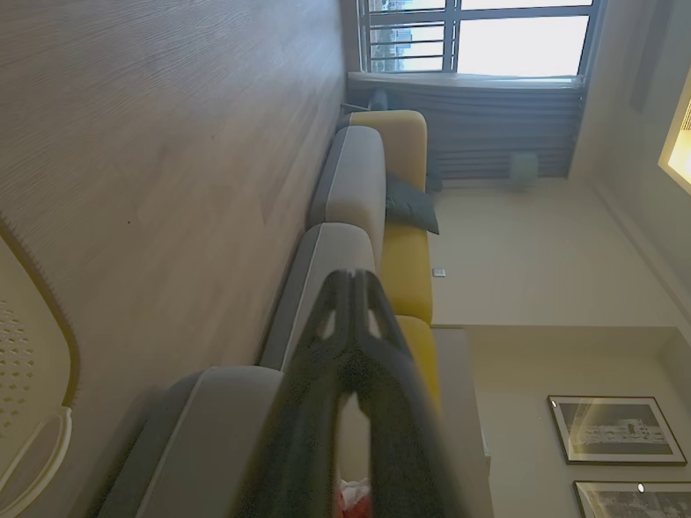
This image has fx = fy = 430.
pixel (569, 392) z distance from camera ... 259 centimeters
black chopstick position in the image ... no black chopstick in view
seat pixel ... (189, 455)
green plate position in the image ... not in the image
depth of pixel (187, 119) ... 100 centimeters
